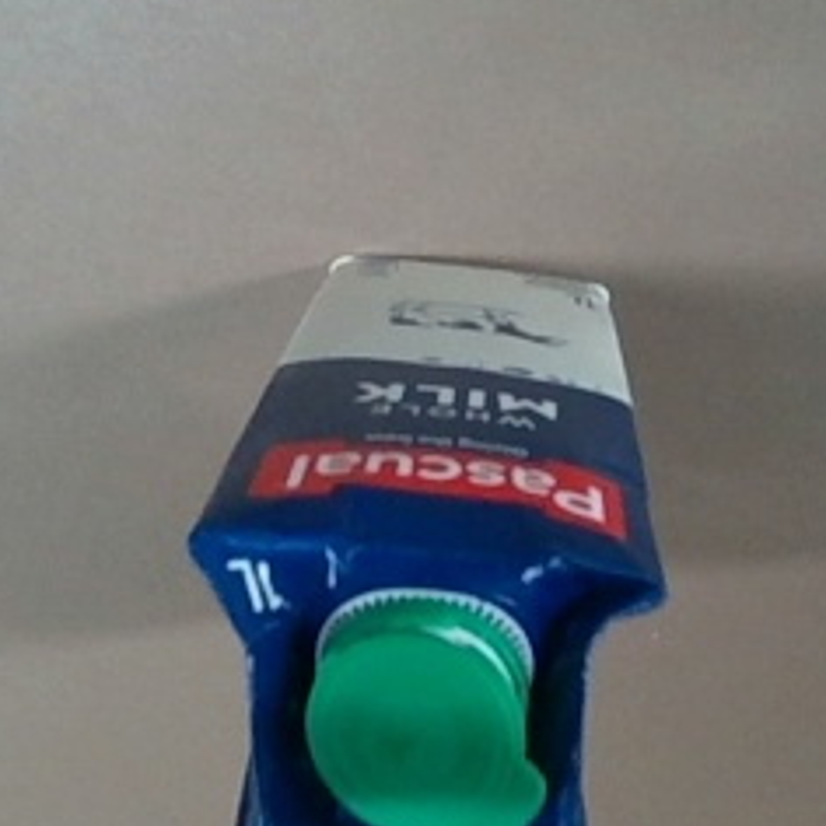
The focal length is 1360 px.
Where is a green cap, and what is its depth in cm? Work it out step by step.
Position in the image: (414, 719)
Opposite edges: (306, 728), (526, 728)
Span in the image = 526 - 306 = 220 px
Real span ~ 2.9 cm
Depth = focal length * real span / span in the image = 1360 * 2.9 / 220 = 17.9 cm
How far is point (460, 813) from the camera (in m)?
0.18
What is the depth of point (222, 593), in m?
0.19
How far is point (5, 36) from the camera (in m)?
0.34
